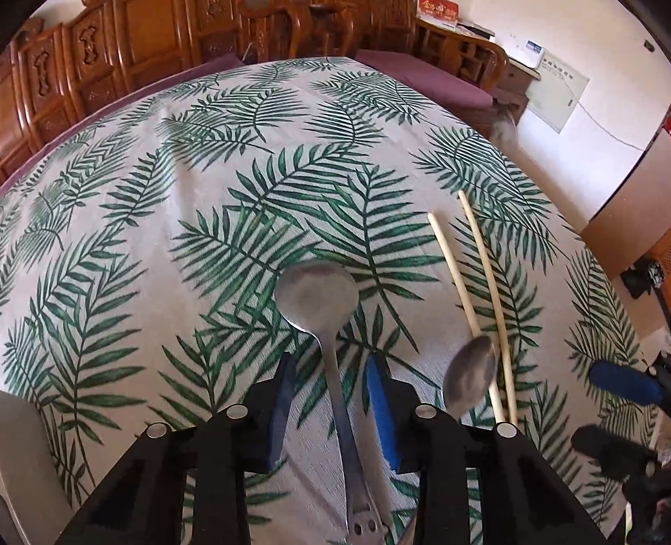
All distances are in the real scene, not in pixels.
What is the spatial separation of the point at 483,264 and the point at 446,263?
29 millimetres

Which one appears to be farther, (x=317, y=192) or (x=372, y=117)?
(x=372, y=117)

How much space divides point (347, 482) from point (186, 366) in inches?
3.84

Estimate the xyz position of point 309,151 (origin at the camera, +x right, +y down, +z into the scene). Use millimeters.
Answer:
(-21, -104, 217)

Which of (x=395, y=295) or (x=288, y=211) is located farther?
(x=288, y=211)

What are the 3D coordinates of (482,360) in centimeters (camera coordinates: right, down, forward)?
(7.5, 4.4, 11.9)

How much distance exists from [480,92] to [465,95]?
0.352 feet

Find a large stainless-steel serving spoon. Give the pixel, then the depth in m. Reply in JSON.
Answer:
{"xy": [328, 340], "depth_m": 0.127}

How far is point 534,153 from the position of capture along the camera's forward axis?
1.176m

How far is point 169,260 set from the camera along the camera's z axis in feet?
0.490

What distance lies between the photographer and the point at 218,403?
11.1 centimetres

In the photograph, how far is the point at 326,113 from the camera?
26.4 cm

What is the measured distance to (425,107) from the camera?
0.315 m

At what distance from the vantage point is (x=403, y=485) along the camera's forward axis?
0.098 m

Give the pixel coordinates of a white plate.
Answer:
(17, 443)

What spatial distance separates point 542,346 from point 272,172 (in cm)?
23.8

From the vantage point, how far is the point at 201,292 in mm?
141

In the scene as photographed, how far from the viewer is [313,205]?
181 millimetres

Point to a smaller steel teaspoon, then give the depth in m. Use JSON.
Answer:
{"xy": [468, 376], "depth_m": 0.119}

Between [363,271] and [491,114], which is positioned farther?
[491,114]
